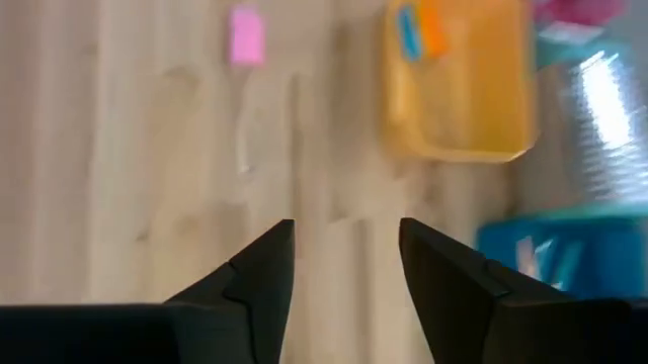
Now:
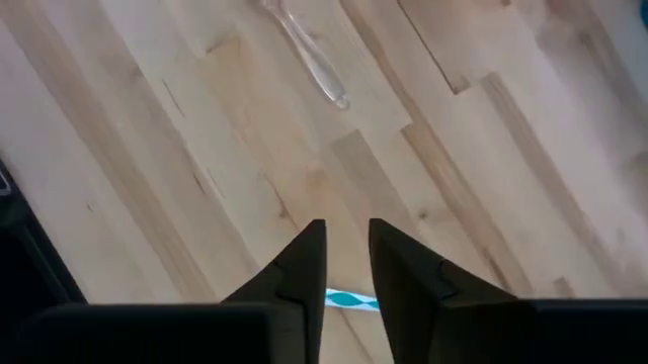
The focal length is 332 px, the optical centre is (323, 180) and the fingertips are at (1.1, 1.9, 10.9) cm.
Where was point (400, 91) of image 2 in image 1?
[296, 194]
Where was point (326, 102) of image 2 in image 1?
[235, 169]
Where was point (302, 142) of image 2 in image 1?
[196, 188]
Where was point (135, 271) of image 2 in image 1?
out of view
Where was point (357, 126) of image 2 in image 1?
[247, 200]
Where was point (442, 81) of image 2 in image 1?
[329, 205]
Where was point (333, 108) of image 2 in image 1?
[237, 177]
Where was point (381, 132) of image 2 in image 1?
[263, 217]
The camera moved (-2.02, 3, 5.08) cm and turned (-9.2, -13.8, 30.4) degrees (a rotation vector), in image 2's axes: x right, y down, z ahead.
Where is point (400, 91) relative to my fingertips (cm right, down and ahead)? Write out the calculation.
Match in image 1: (296, 194)
Lens distortion: small
Corrected for the turn = (296, 194) rotated by (9.2, 13.8, -30.4) degrees = (370, 133)
Disparity in y = 133 - 91 = 42 px
Pixels from centre = 133 - 180 = -47 px
Depth = (focal length · move down - pixels from centre · move ahead) / disparity = (332 · 3 - (-47) · 5.08) / 42 = (996 - (-238.76)) / 42 = 1234.76 / 42 = 29.4 cm
Right of the camera = (x - centre x) · depth / focal length = (400 - 323) · 29.4 / 332 = 6.8 cm
Down from the camera = (y - centre y) · depth / focal length = (91 - 180) · 29.4 / 332 = -7.9 cm
From the fingertips = (right, down, depth) - fingertips = (6.8, -7.9, 29.4) - (1.1, 1.9, 10.9) = (5.7, -9.8, 18.5) cm
Is that point where the fingertips would close? no
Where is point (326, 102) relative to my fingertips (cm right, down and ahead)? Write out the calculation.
Match in image 1: (235, 169)
Lens distortion: small
Corrected for the turn = (235, 169) rotated by (9.2, 13.8, -30.4) degrees = (306, 143)
Disparity in y = 143 - 102 = 41 px
Pixels from centre = 143 - 180 = -37 px
Depth = (focal length · move down - pixels from centre · move ahead) / disparity = (332 · 3 - (-37) · 5.08) / 41 = (996 - (-187.96)) / 41 = 1183.96 / 41 = 28.9 cm
Right of the camera = (x - centre x) · depth / focal length = (326 - 323) · 28.9 / 332 = 0.3 cm
Down from the camera = (y - centre y) · depth / focal length = (102 - 180) · 28.9 / 332 = -6.8 cm
From the fingertips = (right, down, depth) - fingertips = (0.3, -6.8, 28.9) - (1.1, 1.9, 10.9) = (-0.8, -8.7, 18.0) cm
Is that point where the fingertips would close? no
